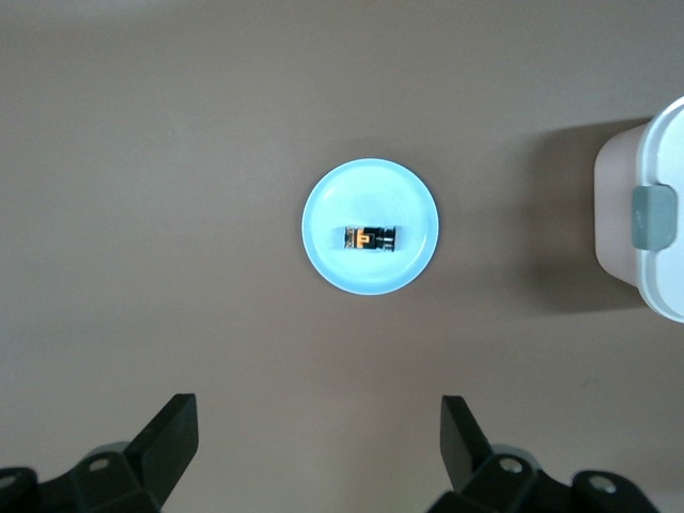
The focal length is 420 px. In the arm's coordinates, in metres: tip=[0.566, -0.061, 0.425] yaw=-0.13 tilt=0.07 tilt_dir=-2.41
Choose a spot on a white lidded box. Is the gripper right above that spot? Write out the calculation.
White lidded box: at (652, 214)
Spot straight below the gripper: (351, 262)
Gap right in the image ≈ 0.307 m
Gap up in the image ≈ 0.066 m
Image right, in the arm's axes = (cos(yaw), sin(yaw)) = (cos(-0.13), sin(-0.13)) = (0.992, -0.130)
Image up, in the arm's axes = (-sin(yaw), cos(yaw)) = (0.130, 0.992)
Move = gap right × image right + gap up × image up = 0.307 × (0.992, -0.130) + 0.066 × (0.130, 0.992) = (0.313, 0.026) m
Target = tip + move = (0.566, -0.061) + (0.313, 0.026) = (0.879, -0.035) m
Length of the move = √(0.313² + 0.026²) = 0.314 m
Lined up (within 0.02 m)? 0.314 ≥ 0.02, so no
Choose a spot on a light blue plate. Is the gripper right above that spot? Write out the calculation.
Light blue plate: at (370, 182)
Spot straight below the gripper: (351, 262)
Gap right in the image ≈ 0.028 m
Gap up in the image ≈ 0.112 m
Image right, in the arm's axes = (cos(yaw), sin(yaw)) = (cos(-0.13), sin(-0.13)) = (0.992, -0.130)
Image up, in the arm's axes = (-sin(yaw), cos(yaw)) = (0.130, 0.992)
Move = gap right × image right + gap up × image up = 0.028 × (0.992, -0.130) + 0.112 × (0.130, 0.992) = (0.042, 0.107) m
Target = tip + move = (0.566, -0.061) + (0.042, 0.107) = (0.608, 0.046) m
Length of the move = √(0.042² + 0.107²) = 0.115 m
Lined up (within 0.02 m)? 0.115 ≥ 0.02, so no
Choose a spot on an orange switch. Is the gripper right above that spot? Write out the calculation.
Orange switch: at (370, 239)
Spot straight below the gripper: (351, 262)
Gap right in the image ≈ 0.026 m
Gap up in the image ≈ 0.035 m
Image right, in the arm's axes = (cos(yaw), sin(yaw)) = (cos(-0.13), sin(-0.13)) = (0.992, -0.130)
Image up, in the arm's axes = (-sin(yaw), cos(yaw)) = (0.130, 0.992)
Move = gap right × image right + gap up × image up = 0.026 × (0.992, -0.130) + 0.035 × (0.130, 0.992) = (0.030, 0.031) m
Target = tip + move = (0.566, -0.061) + (0.030, 0.031) = (0.596, -0.030) m
Length of the move = √(0.030² + 0.031²) = 0.043 m
Lined up (within 0.02 m)? 0.043 ≥ 0.02, so no
